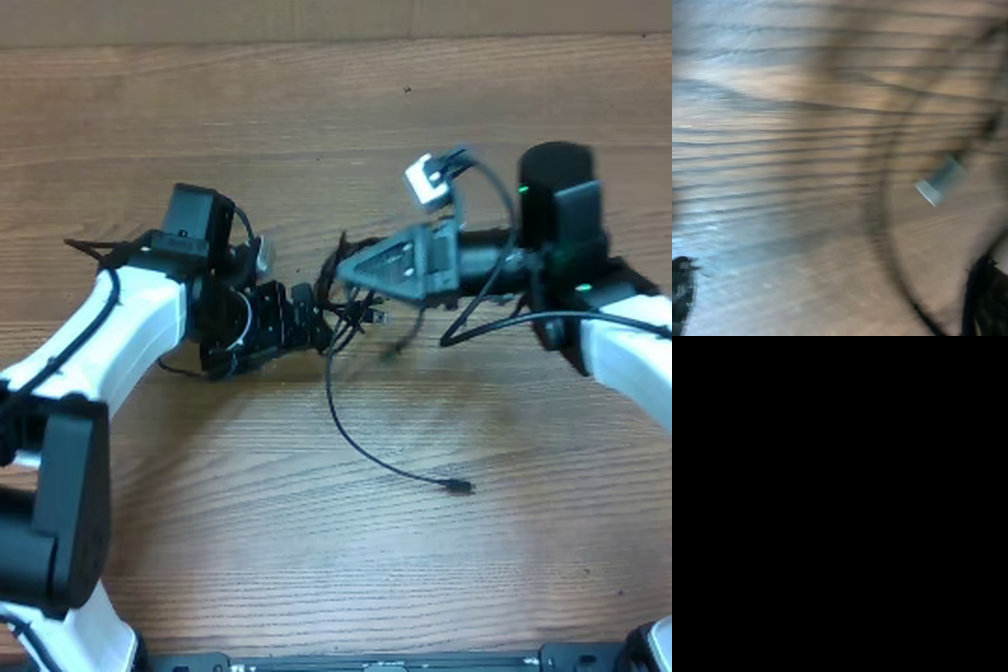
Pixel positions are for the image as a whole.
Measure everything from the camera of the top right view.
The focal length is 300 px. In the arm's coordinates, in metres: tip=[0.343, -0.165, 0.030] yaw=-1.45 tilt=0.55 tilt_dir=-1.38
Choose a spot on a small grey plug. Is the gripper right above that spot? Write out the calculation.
Small grey plug: pixel (938, 182)
Where the gripper would land: (781, 211)
Error right in the picture ≈ 0.097 m
Error up in the picture ≈ -0.011 m (measured in the arm's xy plane; from this camera angle, the point appears above the landing spot)
Picture right, in the arm's axes = (cos(yaw), sin(yaw)) = (cos(-1.45), sin(-1.45)) = (0.121, -0.993)
Picture up, in the arm's axes = (-sin(yaw), cos(yaw)) = (0.993, 0.121)
Move = error right · picture right + error up · picture up = 0.097 · (0.121, -0.993) + (-0.011) · (0.993, 0.121) = (0.001, -0.098) m
Goal = tip + move = (0.343, -0.165) + (0.001, -0.098) = (0.344, -0.263) m
Length of the move = √(0.001² + (-0.098)²) = 0.098 m
Lined up (within 0.02 m)? 0.098 ≥ 0.02, so no
